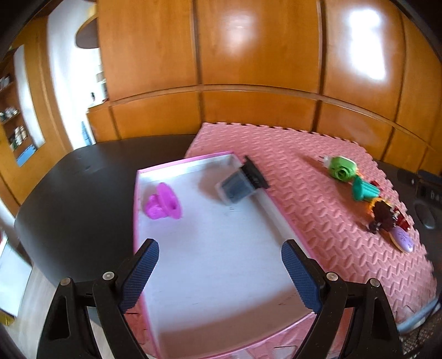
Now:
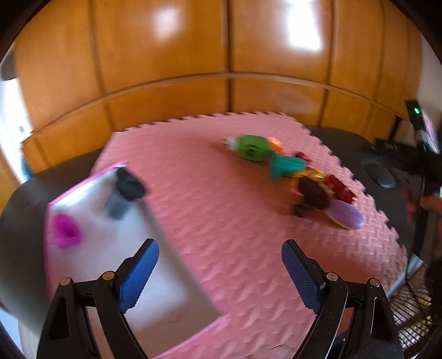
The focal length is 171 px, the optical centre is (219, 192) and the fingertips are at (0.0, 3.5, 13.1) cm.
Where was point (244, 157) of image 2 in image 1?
[334, 175]
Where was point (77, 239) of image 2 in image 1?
[178, 212]
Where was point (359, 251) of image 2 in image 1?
[406, 270]
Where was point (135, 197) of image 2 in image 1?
[260, 186]
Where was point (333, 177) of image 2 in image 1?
[396, 208]
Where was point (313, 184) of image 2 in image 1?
[387, 208]
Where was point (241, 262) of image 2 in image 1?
[333, 260]
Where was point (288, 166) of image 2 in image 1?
[368, 191]
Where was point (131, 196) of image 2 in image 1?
[257, 184]
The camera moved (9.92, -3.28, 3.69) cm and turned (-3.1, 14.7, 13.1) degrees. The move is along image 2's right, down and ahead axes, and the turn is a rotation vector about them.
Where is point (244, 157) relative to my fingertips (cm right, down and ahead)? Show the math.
Same point in image 1: (334, 175)
Lens distortion: too large to triangulate
Depth: about 31.7 cm
Right of the camera: about 4.8 cm
Down from the camera: about -6.8 cm
From the fingertips = (right, down, depth) - fingertips = (4.8, -6.8, 31.7) - (0.0, 3.5, 13.1) = (4.8, -10.3, 18.6) cm
Would the fingertips close on that exact spot? no
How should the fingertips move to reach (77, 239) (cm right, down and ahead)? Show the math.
Same point in image 1: (178, 212)
Lens distortion: too large to triangulate
Depth: about 17.5 cm
Right of the camera: about -20.6 cm
Down from the camera: about 6.7 cm
From the fingertips = (right, down, depth) - fingertips = (-20.6, 6.7, 17.5) - (0.0, 3.5, 13.1) = (-20.6, 3.2, 4.4) cm
Would the fingertips close on that exact spot? no
